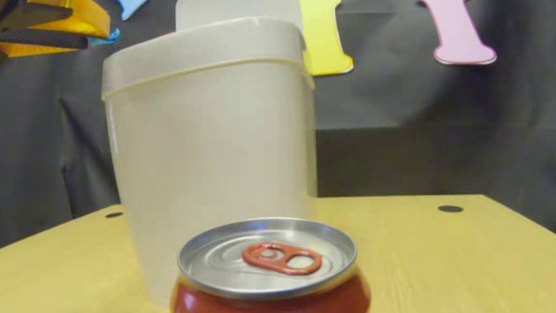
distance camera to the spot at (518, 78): 22.8 inches
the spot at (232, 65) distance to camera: 9.6 inches
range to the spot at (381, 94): 27.9 inches
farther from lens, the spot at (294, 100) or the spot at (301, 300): the spot at (294, 100)
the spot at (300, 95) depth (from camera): 10.5 inches
